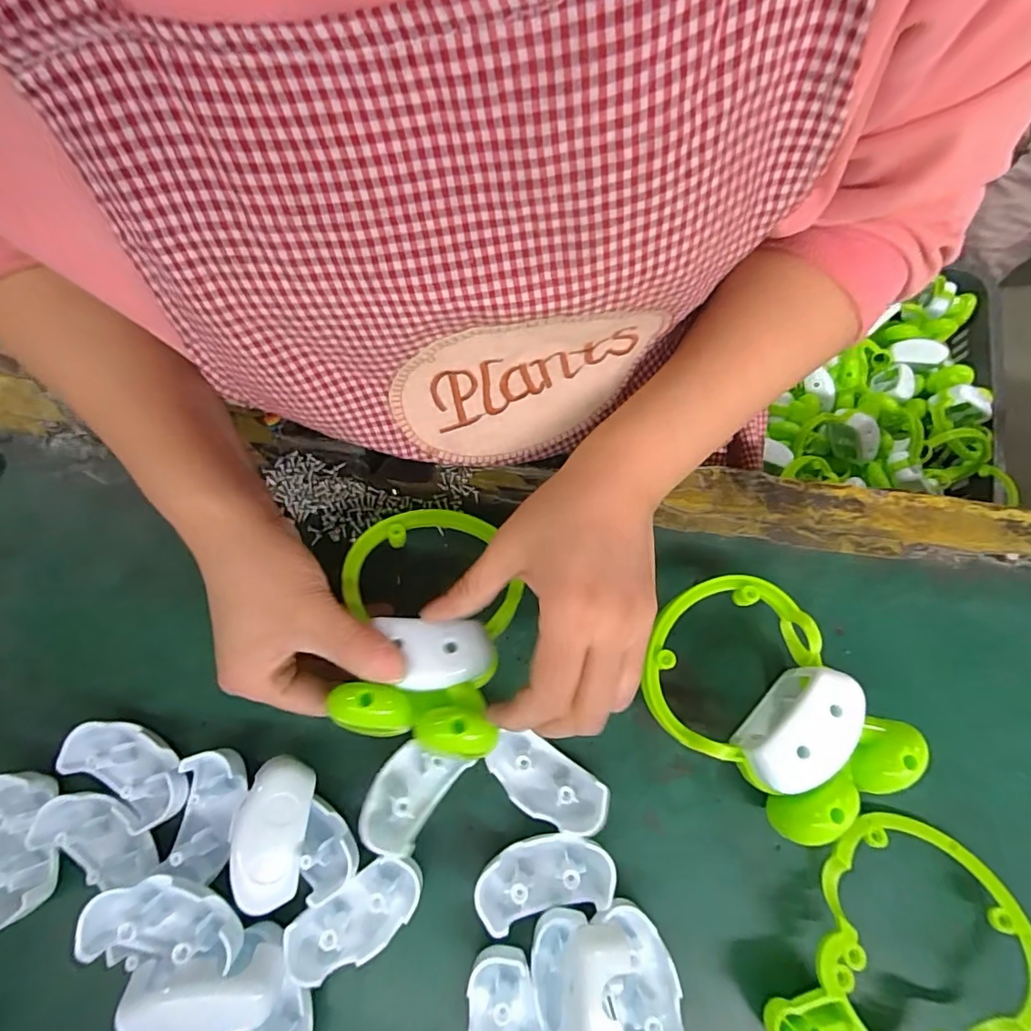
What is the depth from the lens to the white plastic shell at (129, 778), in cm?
27.6
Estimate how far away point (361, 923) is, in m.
0.251
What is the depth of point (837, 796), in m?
0.253
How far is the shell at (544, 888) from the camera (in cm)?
26.5
